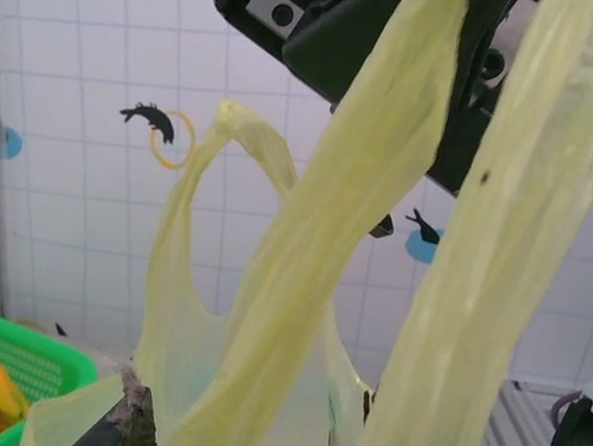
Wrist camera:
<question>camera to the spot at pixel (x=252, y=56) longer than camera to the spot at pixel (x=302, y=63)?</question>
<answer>yes</answer>
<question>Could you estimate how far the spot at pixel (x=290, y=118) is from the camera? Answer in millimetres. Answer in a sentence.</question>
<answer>As far as I can tell, the spot at pixel (x=290, y=118) is 697 mm from the camera.</answer>
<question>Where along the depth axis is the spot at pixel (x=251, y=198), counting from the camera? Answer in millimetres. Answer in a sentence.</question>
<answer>The estimated depth of the spot at pixel (x=251, y=198) from the camera is 726 mm.</answer>
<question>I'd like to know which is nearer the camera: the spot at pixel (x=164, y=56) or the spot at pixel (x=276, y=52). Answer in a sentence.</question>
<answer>Of the two, the spot at pixel (x=164, y=56) and the spot at pixel (x=276, y=52), the one nearest the camera is the spot at pixel (x=276, y=52).</answer>
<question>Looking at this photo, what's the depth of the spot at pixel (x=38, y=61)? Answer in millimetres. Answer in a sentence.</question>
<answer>From the viewpoint of this photo, the spot at pixel (x=38, y=61) is 709 mm away.</answer>
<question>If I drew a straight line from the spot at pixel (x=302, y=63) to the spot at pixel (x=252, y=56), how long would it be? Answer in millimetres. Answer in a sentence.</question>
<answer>The estimated distance from the spot at pixel (x=252, y=56) to the spot at pixel (x=302, y=63) is 596 mm.</answer>
